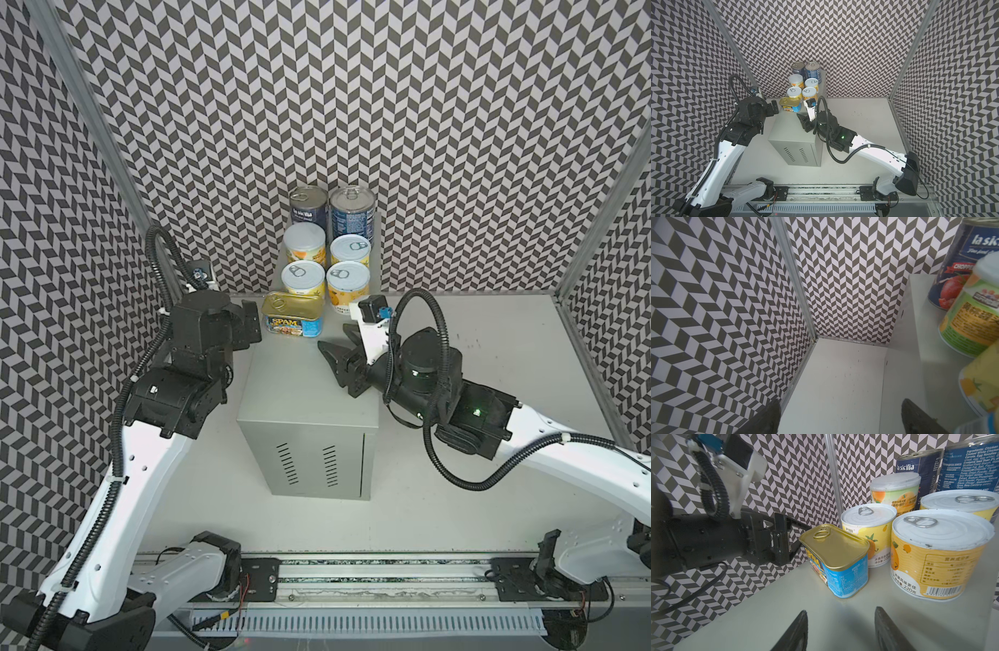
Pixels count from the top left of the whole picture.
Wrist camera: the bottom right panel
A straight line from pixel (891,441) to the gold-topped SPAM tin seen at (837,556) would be 20.4 in long.
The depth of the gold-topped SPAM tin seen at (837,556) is 5.1 in.
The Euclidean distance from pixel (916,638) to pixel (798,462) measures 26.1 in.
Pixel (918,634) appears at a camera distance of 4.1 in.
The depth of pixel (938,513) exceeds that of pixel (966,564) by 1.7 in.
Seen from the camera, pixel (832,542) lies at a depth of 6.1 in.
